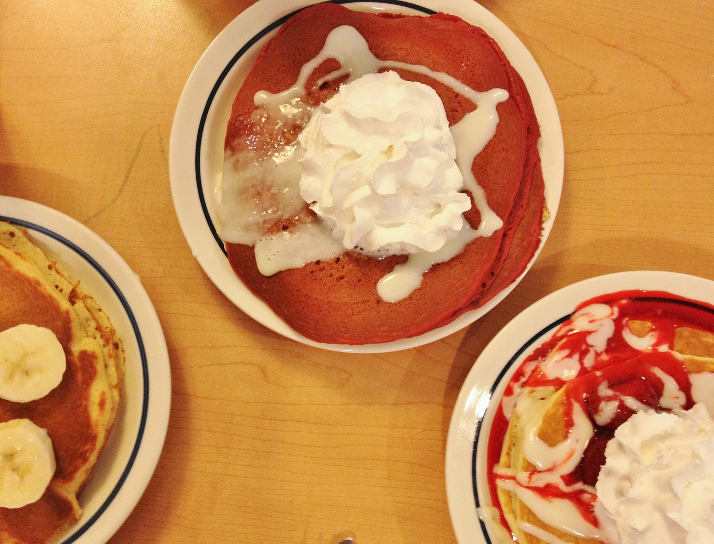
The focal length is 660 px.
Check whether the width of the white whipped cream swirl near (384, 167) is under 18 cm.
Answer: yes
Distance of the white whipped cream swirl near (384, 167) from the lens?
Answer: 38.0 cm
